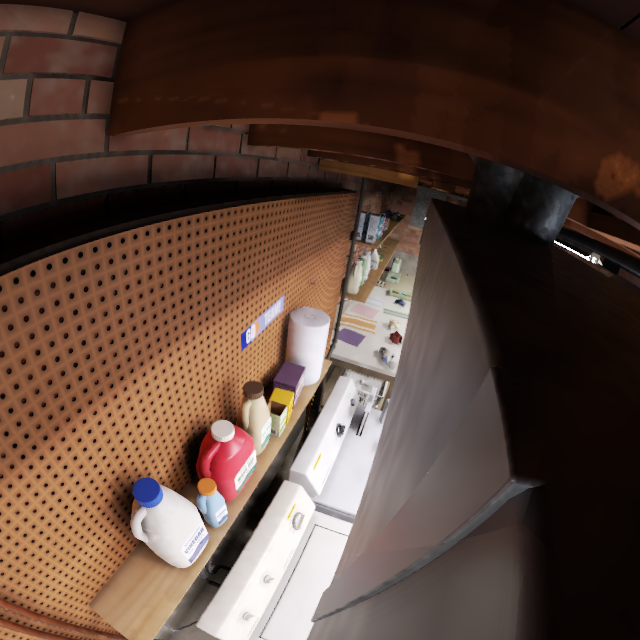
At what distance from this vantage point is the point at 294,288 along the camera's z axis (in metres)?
1.136

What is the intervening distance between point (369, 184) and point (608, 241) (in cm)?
195.1

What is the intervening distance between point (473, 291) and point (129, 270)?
47.2cm

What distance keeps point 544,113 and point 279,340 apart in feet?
3.510

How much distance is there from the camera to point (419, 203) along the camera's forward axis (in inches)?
118.77

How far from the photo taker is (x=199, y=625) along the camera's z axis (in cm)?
48.6

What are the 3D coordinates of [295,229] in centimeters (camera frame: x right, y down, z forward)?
(-8.3, -30.5, 97.5)

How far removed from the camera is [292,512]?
923mm

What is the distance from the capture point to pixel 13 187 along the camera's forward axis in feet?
0.738

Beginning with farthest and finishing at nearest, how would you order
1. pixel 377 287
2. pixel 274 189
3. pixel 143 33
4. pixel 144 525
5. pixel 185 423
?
pixel 377 287, pixel 274 189, pixel 185 423, pixel 144 525, pixel 143 33

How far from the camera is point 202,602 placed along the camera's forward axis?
1.145m

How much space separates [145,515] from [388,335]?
2.435 m

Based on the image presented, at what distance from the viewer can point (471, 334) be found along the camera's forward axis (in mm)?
72

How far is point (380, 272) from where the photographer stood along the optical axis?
107.04 inches

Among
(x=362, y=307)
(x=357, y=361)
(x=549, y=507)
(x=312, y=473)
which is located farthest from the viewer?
(x=362, y=307)

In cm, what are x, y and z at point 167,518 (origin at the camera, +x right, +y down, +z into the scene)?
(-28.9, 37.6, 42.8)

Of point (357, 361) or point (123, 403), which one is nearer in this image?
point (123, 403)

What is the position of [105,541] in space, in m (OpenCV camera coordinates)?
(-0.467, 0.482, 0.402)

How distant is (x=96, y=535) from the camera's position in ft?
1.242

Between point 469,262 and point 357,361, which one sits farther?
point 357,361

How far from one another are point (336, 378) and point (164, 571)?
2632 millimetres

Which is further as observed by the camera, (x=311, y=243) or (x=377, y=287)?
(x=377, y=287)

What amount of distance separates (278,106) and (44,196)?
0.367 meters
